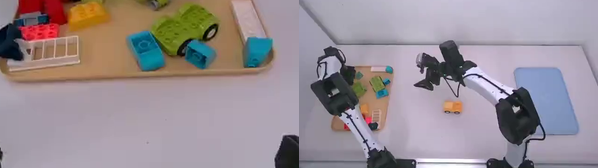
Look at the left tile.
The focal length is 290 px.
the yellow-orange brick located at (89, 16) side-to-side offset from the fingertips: Left: 75 millimetres.
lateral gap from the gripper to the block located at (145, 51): Right: 7 millimetres.
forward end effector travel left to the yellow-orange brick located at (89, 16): 343 millimetres.
